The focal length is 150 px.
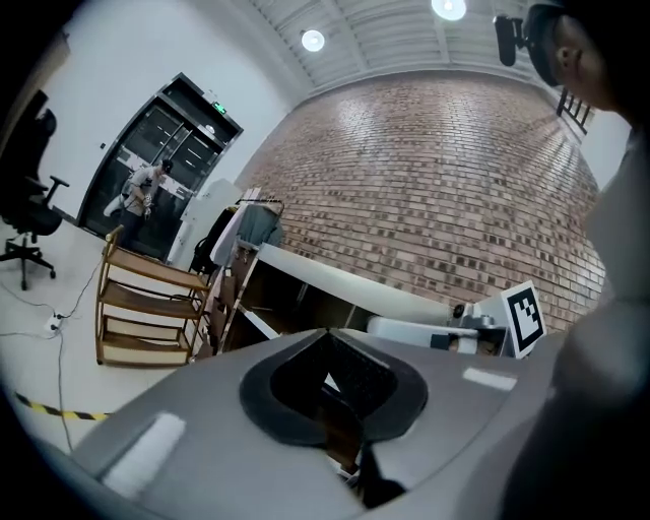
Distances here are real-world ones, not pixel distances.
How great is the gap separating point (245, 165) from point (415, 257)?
12.676 ft

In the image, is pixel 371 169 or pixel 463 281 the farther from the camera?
pixel 371 169

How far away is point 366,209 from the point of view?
3.651 feet

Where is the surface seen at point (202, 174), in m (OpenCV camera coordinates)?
(-2.566, -1.752, 2.434)

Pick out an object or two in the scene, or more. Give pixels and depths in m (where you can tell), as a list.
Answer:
- wooden rack (143, 306)
- brick wall (437, 184): 0.906 m

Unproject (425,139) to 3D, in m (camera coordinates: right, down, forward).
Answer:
(0.917, -1.106, 1.066)

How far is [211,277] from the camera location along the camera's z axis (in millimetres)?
1813

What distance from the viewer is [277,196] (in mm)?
1748

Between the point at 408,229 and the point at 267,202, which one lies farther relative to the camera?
the point at 267,202

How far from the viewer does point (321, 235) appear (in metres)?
1.229

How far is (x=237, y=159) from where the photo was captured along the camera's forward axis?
278.4 cm

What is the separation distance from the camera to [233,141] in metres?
2.540

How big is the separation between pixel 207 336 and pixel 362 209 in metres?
1.311

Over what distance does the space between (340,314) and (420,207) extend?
874 mm

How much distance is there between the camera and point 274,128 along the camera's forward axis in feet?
10.326

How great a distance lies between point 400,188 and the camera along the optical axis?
1034 millimetres

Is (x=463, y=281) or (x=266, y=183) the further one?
(x=266, y=183)

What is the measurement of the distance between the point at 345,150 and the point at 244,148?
9.168 feet
